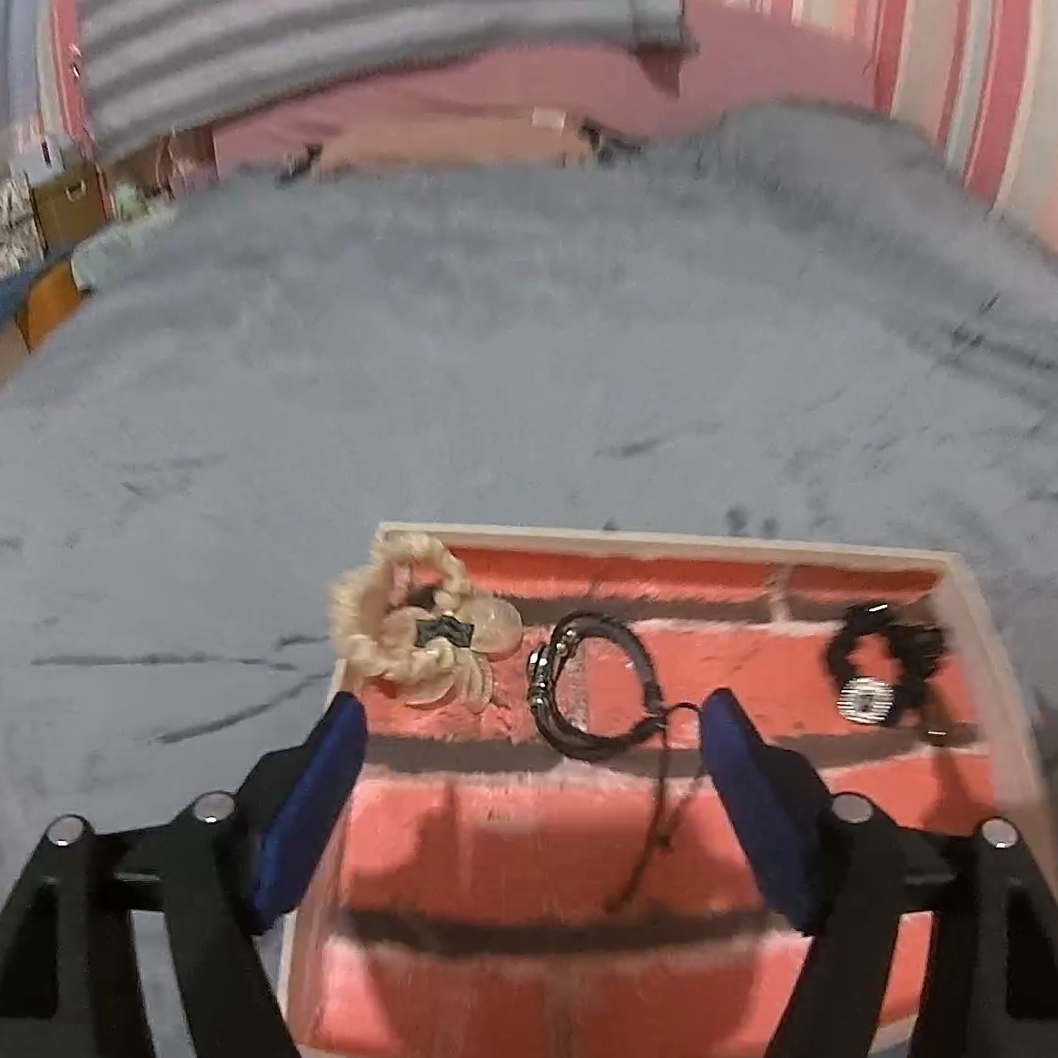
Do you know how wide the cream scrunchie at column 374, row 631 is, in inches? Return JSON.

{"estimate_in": 3.2}

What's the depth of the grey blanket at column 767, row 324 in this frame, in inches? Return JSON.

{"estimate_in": 19.9}

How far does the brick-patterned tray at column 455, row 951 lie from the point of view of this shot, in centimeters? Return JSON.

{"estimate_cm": 16.8}

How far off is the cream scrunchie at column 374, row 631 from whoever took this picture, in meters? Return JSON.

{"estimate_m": 0.226}

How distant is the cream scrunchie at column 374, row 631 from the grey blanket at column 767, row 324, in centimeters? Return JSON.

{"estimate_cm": 49.2}

